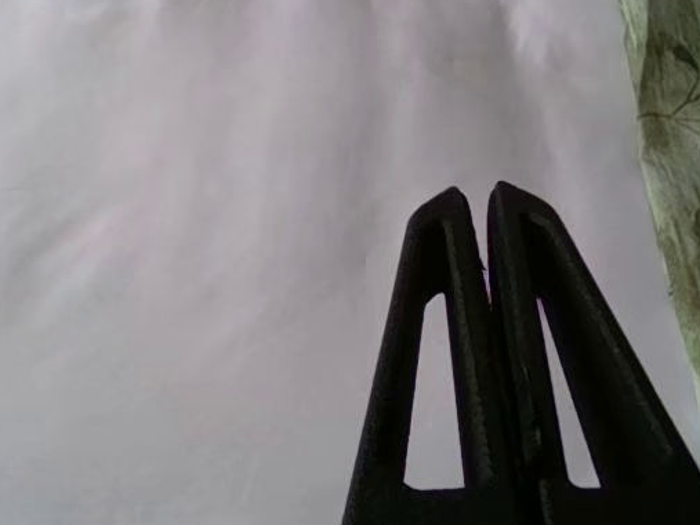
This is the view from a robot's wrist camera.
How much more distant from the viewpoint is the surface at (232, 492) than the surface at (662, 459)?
0.218 meters

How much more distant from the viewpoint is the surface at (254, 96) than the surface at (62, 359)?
0.071 meters

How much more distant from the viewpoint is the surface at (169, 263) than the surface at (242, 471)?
0.057 meters

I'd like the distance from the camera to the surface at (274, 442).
0.311 meters

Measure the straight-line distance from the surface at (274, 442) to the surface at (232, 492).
0.021 meters

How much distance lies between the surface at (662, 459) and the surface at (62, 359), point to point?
0.292 meters

